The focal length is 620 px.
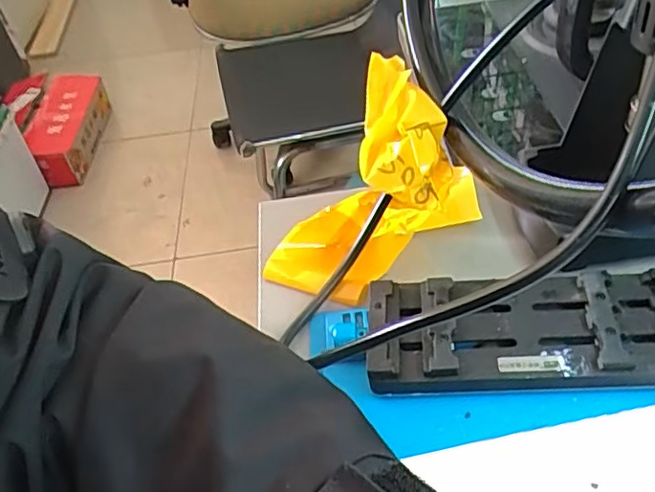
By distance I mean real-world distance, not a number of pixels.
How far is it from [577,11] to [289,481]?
438 millimetres

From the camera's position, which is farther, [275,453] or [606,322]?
[606,322]

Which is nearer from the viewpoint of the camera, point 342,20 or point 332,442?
point 332,442

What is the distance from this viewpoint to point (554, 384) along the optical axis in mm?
275

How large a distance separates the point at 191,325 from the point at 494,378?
0.448ft

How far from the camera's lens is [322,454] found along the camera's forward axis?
0.647 ft

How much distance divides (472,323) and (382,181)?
82 mm

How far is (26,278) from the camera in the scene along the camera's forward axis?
266 millimetres

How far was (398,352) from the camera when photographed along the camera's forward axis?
28.9 centimetres

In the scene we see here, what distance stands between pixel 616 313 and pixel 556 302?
28mm

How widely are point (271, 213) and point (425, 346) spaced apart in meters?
0.17

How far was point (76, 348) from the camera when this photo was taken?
0.844 ft

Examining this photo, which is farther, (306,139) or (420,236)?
(306,139)

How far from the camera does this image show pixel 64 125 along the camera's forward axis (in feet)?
5.62

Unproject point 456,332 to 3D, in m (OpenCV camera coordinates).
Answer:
(0.062, 0.042, 0.292)

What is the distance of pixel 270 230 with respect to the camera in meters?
0.44

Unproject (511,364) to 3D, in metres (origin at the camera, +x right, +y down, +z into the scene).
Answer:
(0.086, 0.055, 0.280)

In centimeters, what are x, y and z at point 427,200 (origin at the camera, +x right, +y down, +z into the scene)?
(5.0, -2.2, 30.6)

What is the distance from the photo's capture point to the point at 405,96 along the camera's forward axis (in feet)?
1.03

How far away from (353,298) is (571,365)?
0.12 m

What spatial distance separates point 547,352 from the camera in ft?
0.92

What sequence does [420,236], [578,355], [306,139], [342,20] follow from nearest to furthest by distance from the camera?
[578,355] → [420,236] → [306,139] → [342,20]

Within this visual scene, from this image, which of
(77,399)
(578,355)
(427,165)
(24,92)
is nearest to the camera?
(77,399)
